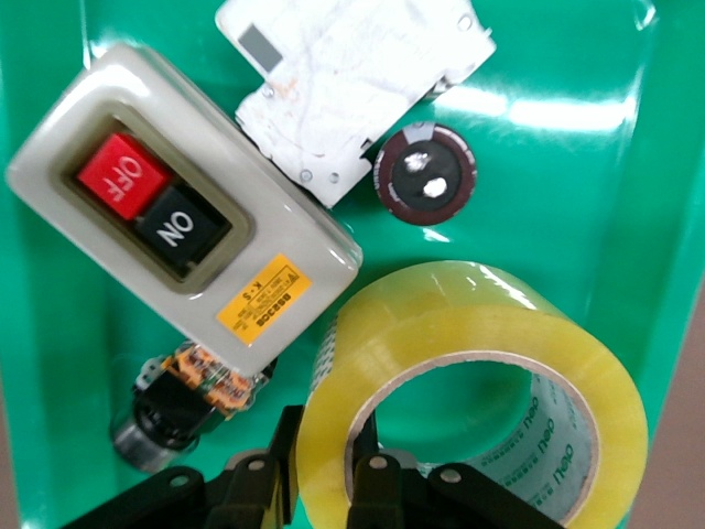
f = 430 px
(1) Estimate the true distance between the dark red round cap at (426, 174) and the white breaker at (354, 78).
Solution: Approx. 39 millimetres.
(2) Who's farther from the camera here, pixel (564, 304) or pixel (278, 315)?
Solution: Pixel (564, 304).
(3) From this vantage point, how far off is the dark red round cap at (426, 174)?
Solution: Approx. 125 millimetres.
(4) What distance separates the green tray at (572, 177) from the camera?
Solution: Approx. 175 millimetres.
